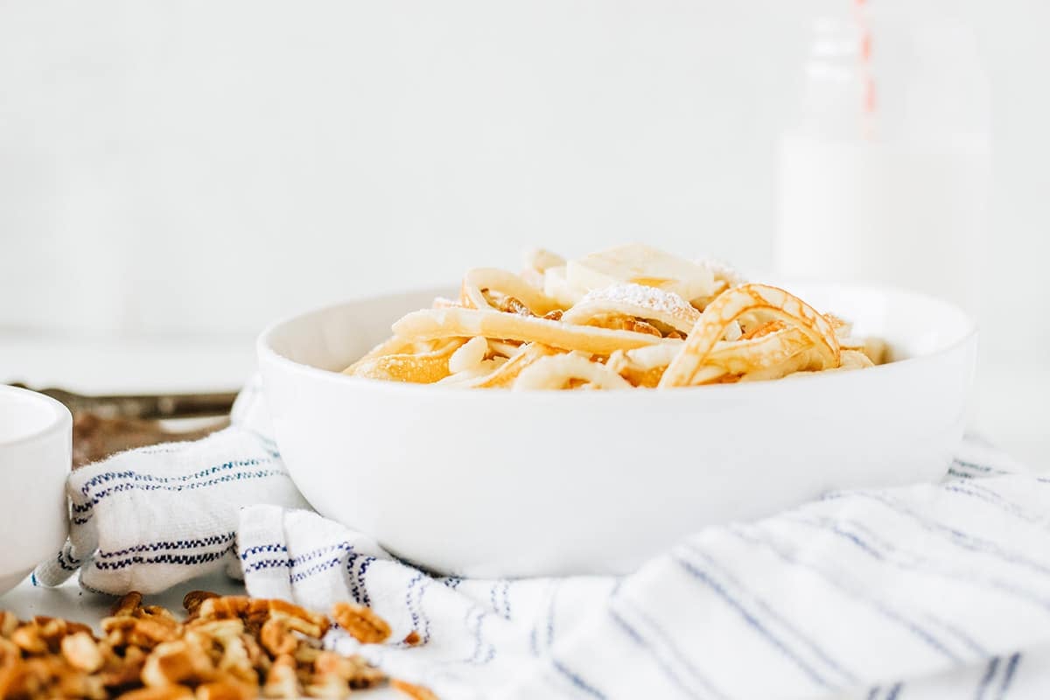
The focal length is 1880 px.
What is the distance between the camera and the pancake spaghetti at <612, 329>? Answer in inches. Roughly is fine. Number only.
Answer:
25
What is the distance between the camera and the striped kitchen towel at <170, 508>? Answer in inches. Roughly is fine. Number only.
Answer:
25
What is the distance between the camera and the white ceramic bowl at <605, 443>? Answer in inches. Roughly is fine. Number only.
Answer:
22
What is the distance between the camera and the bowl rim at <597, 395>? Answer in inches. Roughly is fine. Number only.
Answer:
22
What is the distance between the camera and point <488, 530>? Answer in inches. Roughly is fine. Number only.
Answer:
23
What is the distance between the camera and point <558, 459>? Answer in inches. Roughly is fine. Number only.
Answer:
22
